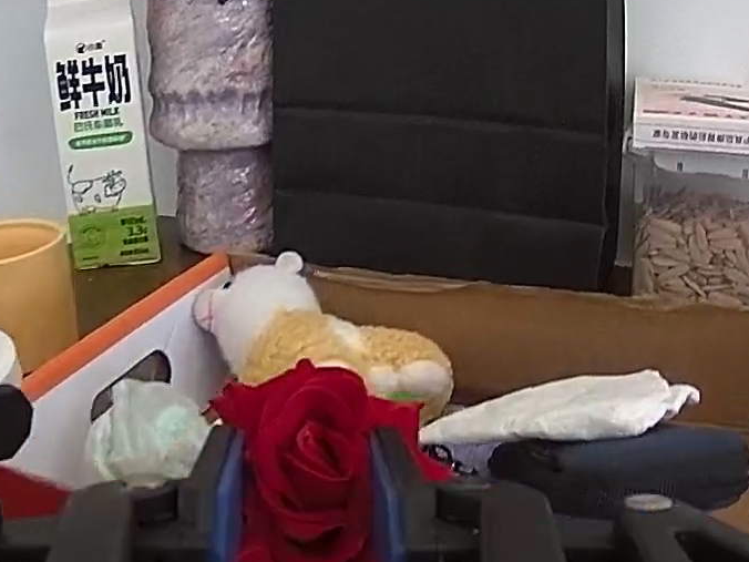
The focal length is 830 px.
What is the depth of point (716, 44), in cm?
55.0
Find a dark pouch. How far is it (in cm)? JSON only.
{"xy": [701, 469], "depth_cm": 23.4}
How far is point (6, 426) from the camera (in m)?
0.160
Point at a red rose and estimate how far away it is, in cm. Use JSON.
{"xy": [307, 423], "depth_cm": 13.8}
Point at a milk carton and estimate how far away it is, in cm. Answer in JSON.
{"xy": [92, 49], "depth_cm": 61.4}
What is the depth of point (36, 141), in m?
0.896
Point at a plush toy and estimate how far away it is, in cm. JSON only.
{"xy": [270, 324], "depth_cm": 38.6}
